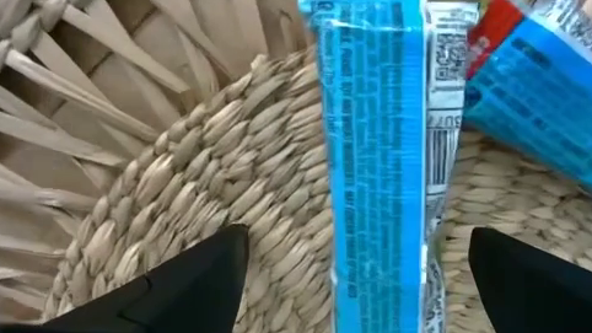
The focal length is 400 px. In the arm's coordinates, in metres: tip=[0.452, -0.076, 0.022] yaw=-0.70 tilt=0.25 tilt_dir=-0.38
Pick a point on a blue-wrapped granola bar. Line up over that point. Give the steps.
Blue-wrapped granola bar: pixel (377, 200)
Where the gripper would land: (367, 247)
Offset right in the picture ≈ 0.001 m
Offset up in the picture ≈ 0.014 m
Picture right, in the arm's axes = (cos(yaw), sin(yaw)) = (cos(-0.70), sin(-0.70)) = (0.765, -0.644)
Picture up, in the arm's axes = (-sin(yaw), cos(yaw)) = (0.644, 0.765)
Move = offset right × picture right + offset up × picture up = 0.001 × (0.765, -0.644) + 0.014 × (0.644, 0.765) = (0.010, 0.010) m
Target = tip + move = (0.452, -0.076) + (0.010, 0.010) = (0.462, -0.066) m
Length of the move = √(0.010² + 0.010²) = 0.014 m
Lined up to begin with (within 0.02 m)? 0.014 < 0.02, so yes
